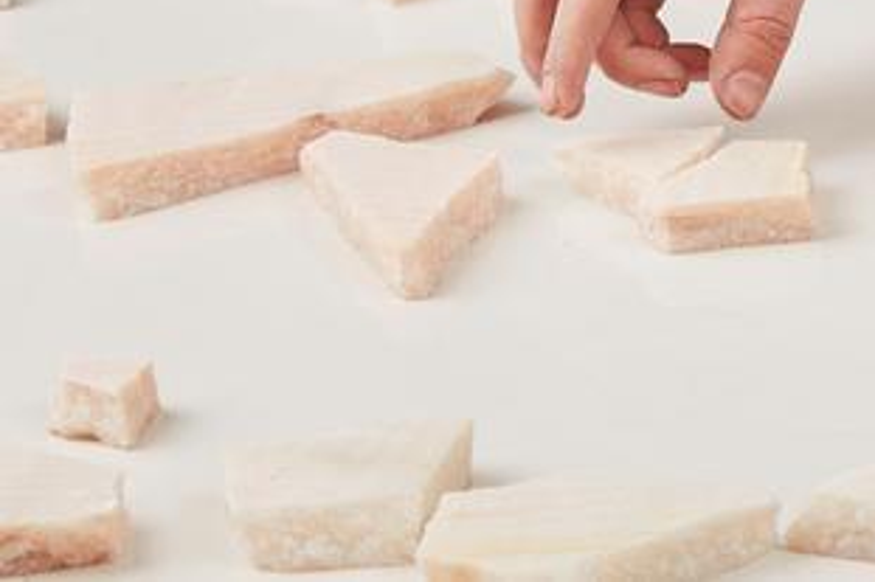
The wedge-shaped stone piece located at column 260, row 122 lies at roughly 197.4cm from the camera.
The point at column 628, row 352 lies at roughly 178.5cm from the camera.
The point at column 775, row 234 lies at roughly 187.0cm from the camera.
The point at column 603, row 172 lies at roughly 191.7cm from the camera.
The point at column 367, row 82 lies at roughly 202.0cm from the camera.
